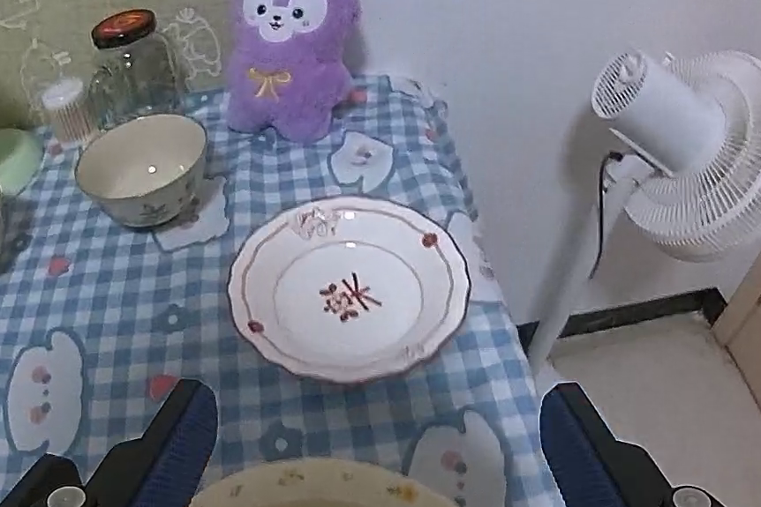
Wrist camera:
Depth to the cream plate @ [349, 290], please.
Around 16.6 inches.
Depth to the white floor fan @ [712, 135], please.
Around 21.7 inches.
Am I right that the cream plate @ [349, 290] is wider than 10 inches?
nope
